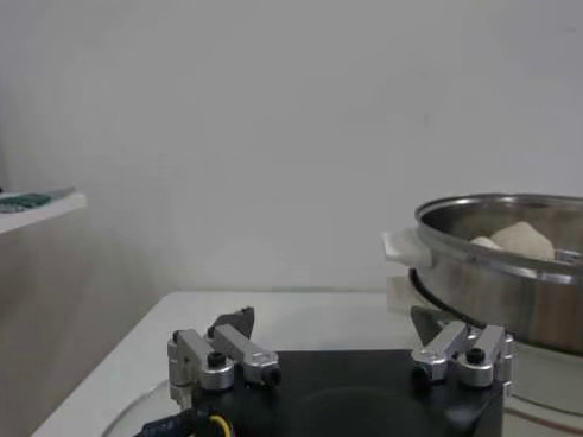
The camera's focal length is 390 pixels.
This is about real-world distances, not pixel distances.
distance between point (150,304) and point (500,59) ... 795 mm.
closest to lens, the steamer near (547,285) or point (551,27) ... The steamer near (547,285).
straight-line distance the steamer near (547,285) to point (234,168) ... 553 mm.
